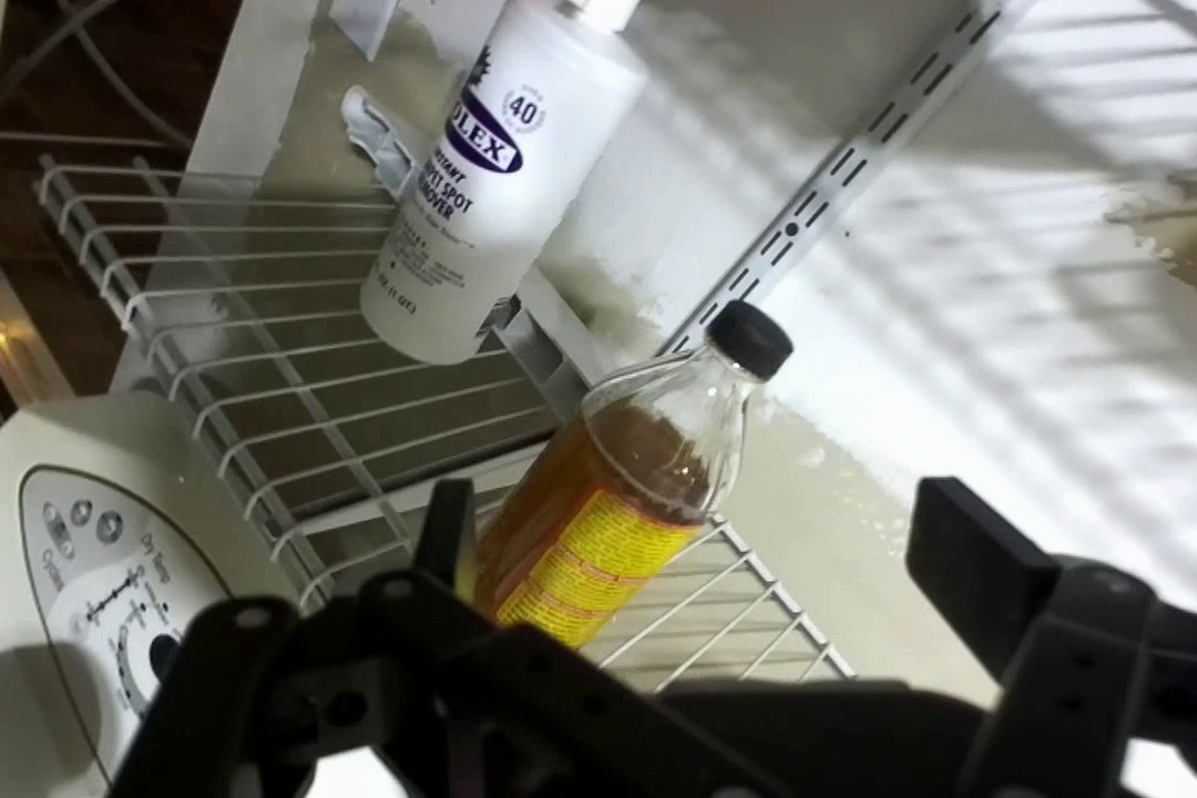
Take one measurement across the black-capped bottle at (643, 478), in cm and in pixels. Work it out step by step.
Real span ≈ 6.4 cm
Endpoints: (570, 422), (703, 524)
Span in pixels = √((703 - 570)² + (524 - 422)²) = 168 px
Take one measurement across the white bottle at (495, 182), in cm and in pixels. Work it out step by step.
Real span ≈ 7.5 cm
Endpoints: (433, 149), (561, 218)
Span in pixels = √((561 - 433)² + (218 - 149)²) = 145 px
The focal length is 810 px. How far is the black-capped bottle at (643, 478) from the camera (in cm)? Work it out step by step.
Depth = focal length · real span / span in pixels = 810 · 6.4 / 168 = 30.9 cm
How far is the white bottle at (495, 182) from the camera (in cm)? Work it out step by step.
Depth = focal length · real span / span in pixels = 810 · 7.5 / 145 = 41.9 cm
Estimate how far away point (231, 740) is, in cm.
8.5
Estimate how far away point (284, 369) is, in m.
0.43
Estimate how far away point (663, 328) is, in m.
0.58
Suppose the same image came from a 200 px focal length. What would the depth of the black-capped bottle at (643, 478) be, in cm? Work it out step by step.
Depth = focal length · real span / span in pixels = 200 · 6.4 / 168 = 7.6 cm
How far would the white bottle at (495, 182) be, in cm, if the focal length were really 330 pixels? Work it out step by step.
Depth = focal length · real span / span in pixels = 330 · 7.5 / 145 = 17.1 cm
